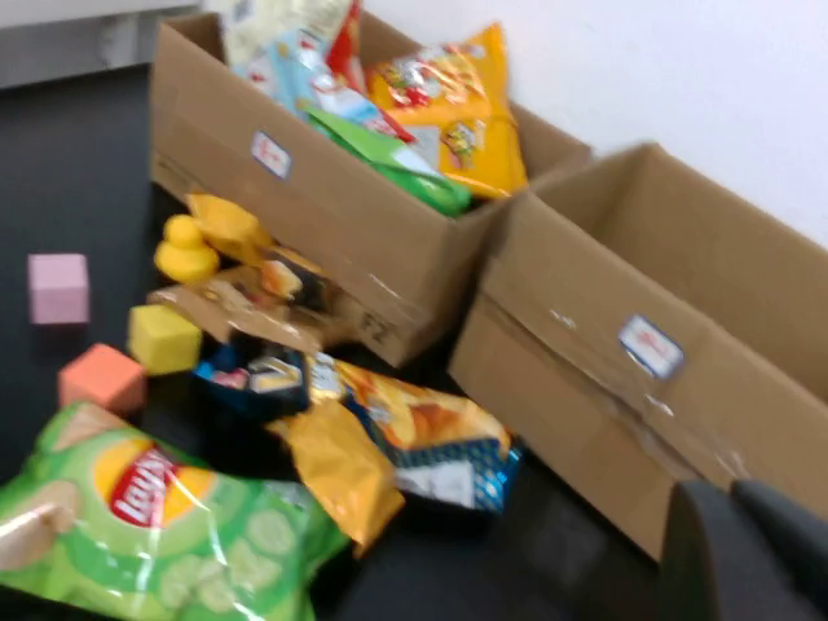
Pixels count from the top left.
For the longest reach from an image edge to the yellow duck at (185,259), should the arm enter from the right or left edge?
A: left
B: right

B

If the yellow duck were pushed to the right in the image, would it end up nearer the photo's centre?
A: no
B: yes

B

